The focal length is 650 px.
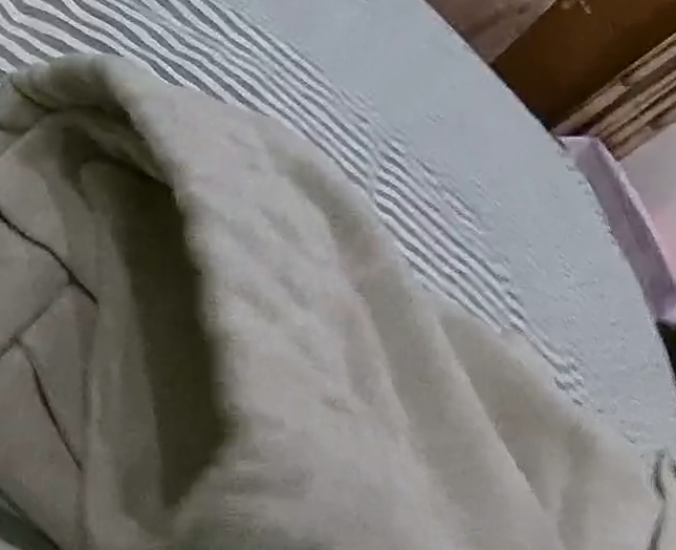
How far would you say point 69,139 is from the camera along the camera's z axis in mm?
151

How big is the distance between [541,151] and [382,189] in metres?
0.909

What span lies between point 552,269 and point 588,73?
3.380 metres

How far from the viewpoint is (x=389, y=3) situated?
97.0 centimetres

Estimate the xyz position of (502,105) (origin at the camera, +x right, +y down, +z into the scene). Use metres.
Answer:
(0.324, -0.333, 1.183)

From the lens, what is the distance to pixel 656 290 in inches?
88.98

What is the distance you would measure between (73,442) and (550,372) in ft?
1.423

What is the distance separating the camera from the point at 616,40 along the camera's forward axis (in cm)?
339.9

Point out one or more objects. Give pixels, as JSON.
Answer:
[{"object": "pants", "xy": [284, 406]}]

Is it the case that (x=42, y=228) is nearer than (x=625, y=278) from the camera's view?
Yes

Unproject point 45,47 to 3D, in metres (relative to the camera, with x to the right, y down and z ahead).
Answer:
(-0.121, -0.110, 0.258)

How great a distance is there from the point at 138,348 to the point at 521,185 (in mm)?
762

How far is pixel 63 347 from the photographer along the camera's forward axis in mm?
136

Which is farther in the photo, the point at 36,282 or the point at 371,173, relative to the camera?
the point at 371,173

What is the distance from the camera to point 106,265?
14.3 cm

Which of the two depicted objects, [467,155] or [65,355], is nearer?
[65,355]

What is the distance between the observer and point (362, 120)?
0.483 metres

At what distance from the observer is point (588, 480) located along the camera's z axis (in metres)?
0.374
